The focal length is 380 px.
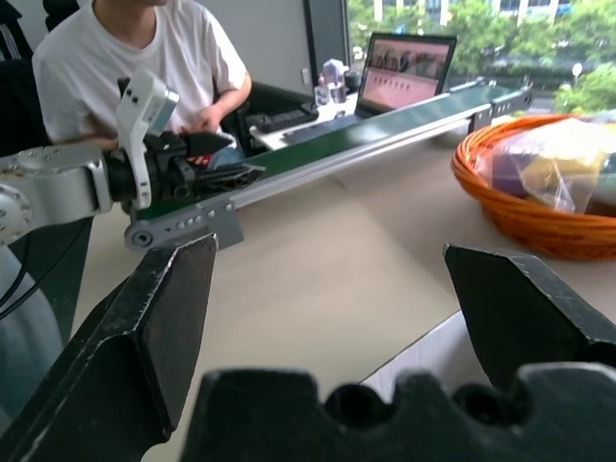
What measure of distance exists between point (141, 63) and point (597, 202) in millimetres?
917

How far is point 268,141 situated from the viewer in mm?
967

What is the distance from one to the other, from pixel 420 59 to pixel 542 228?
0.616m

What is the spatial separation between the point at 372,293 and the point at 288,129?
2.314 feet

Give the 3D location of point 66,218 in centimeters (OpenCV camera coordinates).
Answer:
(-19.2, -1.0, 30.3)

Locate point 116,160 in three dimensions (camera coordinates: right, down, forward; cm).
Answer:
(-16.4, -6.2, 33.0)

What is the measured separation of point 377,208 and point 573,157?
224mm

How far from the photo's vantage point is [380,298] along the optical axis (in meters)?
0.380

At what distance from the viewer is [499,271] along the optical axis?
0.264 ft

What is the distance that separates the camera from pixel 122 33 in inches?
33.72

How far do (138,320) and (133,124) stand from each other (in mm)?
287

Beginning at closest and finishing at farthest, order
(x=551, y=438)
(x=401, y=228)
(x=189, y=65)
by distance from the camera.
1. (x=551, y=438)
2. (x=401, y=228)
3. (x=189, y=65)

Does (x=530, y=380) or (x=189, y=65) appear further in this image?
(x=189, y=65)

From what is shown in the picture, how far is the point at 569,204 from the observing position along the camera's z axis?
35.5cm

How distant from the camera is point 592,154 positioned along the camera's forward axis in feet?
1.151

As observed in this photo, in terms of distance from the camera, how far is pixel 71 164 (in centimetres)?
30.2

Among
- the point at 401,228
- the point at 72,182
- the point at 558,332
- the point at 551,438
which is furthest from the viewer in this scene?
the point at 401,228

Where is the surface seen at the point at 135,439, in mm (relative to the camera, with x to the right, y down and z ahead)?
(-29, 36, 65)

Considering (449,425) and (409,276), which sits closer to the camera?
(449,425)

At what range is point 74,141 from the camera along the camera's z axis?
34.31 inches

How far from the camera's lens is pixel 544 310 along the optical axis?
0.067m

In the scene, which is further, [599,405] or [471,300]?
[471,300]

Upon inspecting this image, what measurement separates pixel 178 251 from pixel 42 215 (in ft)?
0.927
